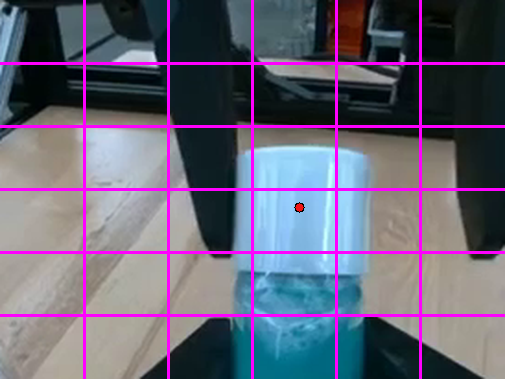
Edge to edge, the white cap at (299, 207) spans 2.1 centimeters.
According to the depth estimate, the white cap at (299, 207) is 9.0 centimeters from the camera.
